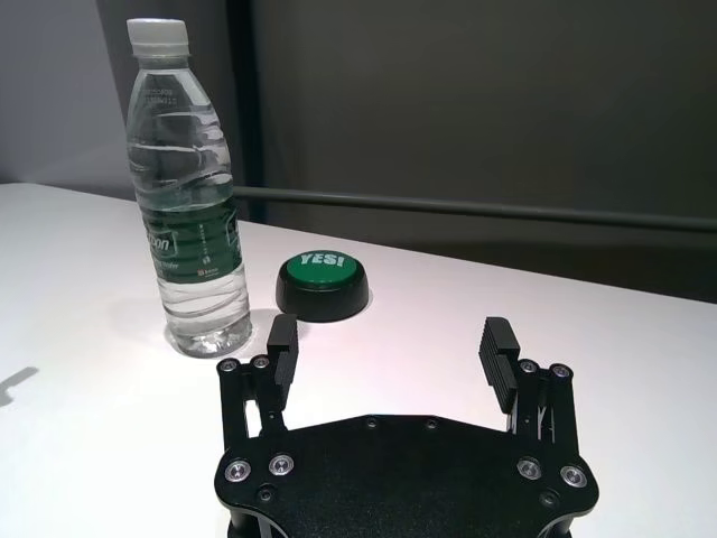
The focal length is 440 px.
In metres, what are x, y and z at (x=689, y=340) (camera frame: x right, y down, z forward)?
(0.328, 0.066, 0.436)

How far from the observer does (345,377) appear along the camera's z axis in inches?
14.17

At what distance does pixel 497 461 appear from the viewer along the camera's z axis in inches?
4.16

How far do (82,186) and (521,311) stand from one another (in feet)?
2.29

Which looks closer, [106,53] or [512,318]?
[512,318]

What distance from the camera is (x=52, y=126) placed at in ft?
2.22

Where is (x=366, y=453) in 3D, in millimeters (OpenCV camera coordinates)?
(1, 44, 107)

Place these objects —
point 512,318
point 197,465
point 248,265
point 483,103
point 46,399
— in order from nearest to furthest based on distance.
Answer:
point 197,465
point 46,399
point 512,318
point 248,265
point 483,103

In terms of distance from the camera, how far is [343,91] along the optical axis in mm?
884

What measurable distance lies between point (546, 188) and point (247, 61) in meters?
0.65

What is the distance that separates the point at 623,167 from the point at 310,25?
2.121ft

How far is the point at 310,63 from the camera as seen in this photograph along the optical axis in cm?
87.8

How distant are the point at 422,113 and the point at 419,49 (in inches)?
4.46

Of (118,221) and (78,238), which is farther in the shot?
(118,221)

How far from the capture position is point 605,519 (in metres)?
0.26

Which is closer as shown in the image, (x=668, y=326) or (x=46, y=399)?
(x=46, y=399)

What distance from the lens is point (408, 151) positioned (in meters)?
0.90

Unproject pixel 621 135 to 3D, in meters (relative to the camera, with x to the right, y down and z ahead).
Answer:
(0.465, -0.248, 0.783)

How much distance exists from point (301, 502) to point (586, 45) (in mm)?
873

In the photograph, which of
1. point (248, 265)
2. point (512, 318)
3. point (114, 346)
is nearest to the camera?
point (114, 346)

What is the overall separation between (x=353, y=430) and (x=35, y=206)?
74.6 cm

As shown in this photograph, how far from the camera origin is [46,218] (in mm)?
620

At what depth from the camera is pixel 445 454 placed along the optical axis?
0.11 meters
